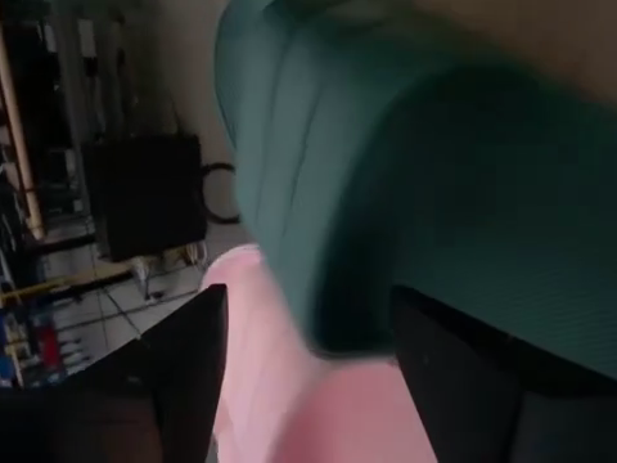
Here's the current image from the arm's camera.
Give the depth of the spot at pixel (147, 93) relative to the camera. [metres] Reply in plain English.
Answer: The scene depth at the spot at pixel (147, 93) is 2.50 m.
So how far is the spot at pixel (147, 93) from the spot at pixel (100, 45)? [metres] Reply in plain English.
Answer: The vector from the spot at pixel (147, 93) to the spot at pixel (100, 45) has a length of 0.38 m.
distance from camera to the spot at pixel (100, 45)? [metres] Reply in plain English.
Answer: Measured from the camera, the spot at pixel (100, 45) is 2.41 m away.
I need to know which of the spot at pixel (126, 107) and the spot at pixel (126, 187) is farther from the camera. Reply in plain English.
Answer: Of the pair the spot at pixel (126, 107) and the spot at pixel (126, 187), the one farther out is the spot at pixel (126, 107).
What's the distance to the spot at pixel (86, 347) from the camera position? [metres] Reply in plain English.
Answer: The distance from the camera to the spot at pixel (86, 347) is 4.06 m.
So how far is the spot at pixel (126, 107) from the spot at pixel (126, 187)? [metres] Reply in plain English.
Answer: The vector from the spot at pixel (126, 107) to the spot at pixel (126, 187) has a length of 0.86 m.
